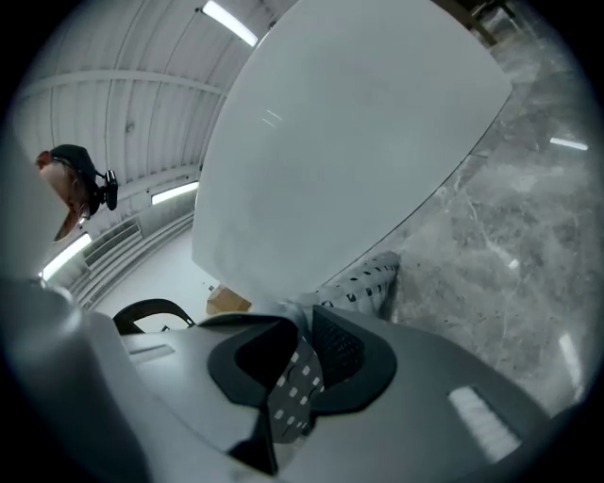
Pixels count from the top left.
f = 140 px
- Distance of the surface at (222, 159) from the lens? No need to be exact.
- ~0.35 metres
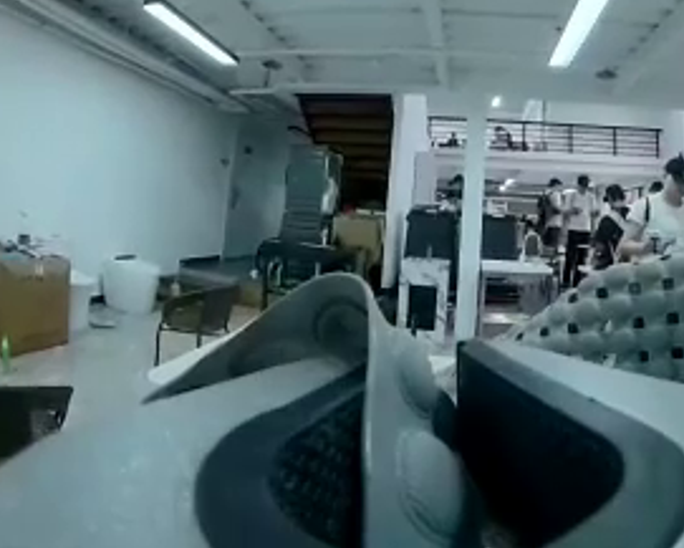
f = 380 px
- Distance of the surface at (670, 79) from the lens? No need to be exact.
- ~2.79 metres
